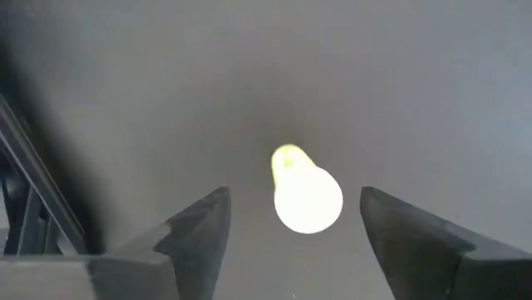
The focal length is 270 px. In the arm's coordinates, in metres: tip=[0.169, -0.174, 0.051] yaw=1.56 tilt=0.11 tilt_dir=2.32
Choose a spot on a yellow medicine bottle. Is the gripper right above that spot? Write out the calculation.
Yellow medicine bottle: at (306, 190)
Going straight down, the gripper lands at: (291, 196)
Gap right in the picture ≈ 0.006 m
Gap up in the picture ≈ 0.002 m
Picture right, in the arm's axes = (cos(yaw), sin(yaw)) = (cos(1.56), sin(1.56)) = (0.011, 1.000)
Picture up, in the arm's axes = (-sin(yaw), cos(yaw)) = (-1.000, 0.011)
Move = gap right × picture right + gap up × picture up = 0.006 × (0.011, 1.000) + 0.002 × (-1.000, 0.011) = (-0.002, 0.006) m
Target = tip + move = (0.169, -0.174) + (-0.002, 0.006) = (0.167, -0.168) m
Distance to move = √((-0.002)² + 0.006²) = 0.006 m
Lined up (within 0.02 m)? 0.006 < 0.02, so yes
